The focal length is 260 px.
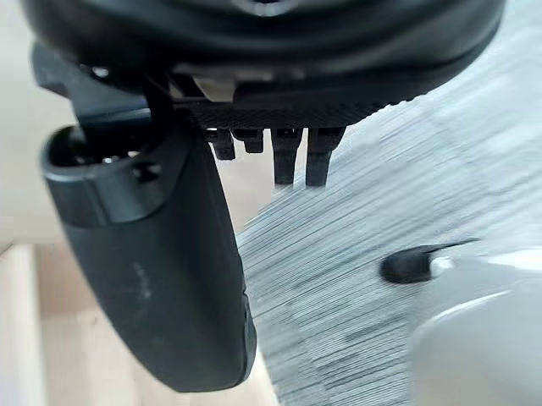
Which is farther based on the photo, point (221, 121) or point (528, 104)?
point (528, 104)

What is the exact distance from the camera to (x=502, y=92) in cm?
49.5

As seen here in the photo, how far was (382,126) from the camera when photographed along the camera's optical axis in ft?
1.905

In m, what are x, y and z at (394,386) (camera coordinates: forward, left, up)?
(0.499, -0.233, -0.356)

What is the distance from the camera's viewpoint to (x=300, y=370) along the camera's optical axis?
1.883 feet

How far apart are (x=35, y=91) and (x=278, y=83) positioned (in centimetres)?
26.4

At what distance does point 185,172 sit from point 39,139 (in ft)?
0.901

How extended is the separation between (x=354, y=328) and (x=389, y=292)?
0.354 feet

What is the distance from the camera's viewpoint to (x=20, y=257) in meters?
0.299

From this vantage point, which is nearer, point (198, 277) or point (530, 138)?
point (198, 277)

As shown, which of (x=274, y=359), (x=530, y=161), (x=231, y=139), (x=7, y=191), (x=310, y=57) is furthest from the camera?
(x=274, y=359)

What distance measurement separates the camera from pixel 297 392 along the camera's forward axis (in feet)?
1.866

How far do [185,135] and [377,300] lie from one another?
570 millimetres

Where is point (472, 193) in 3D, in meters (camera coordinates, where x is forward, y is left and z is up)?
(0.493, -0.381, 0.023)

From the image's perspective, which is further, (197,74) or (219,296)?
(219,296)

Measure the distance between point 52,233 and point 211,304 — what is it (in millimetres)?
375

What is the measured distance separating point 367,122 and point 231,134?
56.2 cm

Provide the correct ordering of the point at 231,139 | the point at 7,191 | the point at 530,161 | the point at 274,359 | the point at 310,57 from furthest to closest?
the point at 274,359 > the point at 530,161 > the point at 7,191 > the point at 231,139 > the point at 310,57

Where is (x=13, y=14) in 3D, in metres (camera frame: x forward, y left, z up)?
(0.168, 0.183, 0.133)

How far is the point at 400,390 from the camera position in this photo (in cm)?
49.3

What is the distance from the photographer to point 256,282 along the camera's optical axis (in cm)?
65.1

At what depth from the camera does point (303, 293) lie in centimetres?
59.9

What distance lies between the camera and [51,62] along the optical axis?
0.049 m
